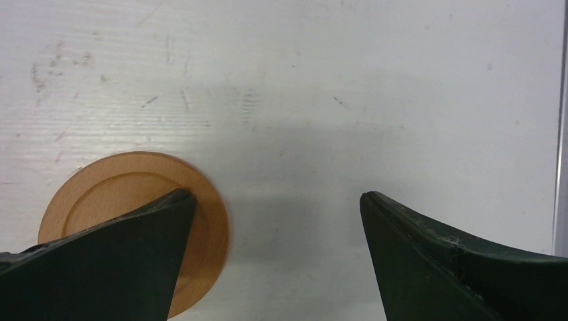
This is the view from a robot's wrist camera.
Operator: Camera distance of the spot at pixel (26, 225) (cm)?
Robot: Its depth is about 14.1 cm.
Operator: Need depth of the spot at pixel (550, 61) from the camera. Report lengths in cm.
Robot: 21.3 cm from the camera.
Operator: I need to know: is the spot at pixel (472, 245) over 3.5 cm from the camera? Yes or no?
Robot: Yes
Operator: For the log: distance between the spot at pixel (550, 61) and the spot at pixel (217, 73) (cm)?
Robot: Straight line: 24.2 cm.
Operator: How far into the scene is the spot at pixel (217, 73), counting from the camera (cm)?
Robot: Looks like 16.0 cm.
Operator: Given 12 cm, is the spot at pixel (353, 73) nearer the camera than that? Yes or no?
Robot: No
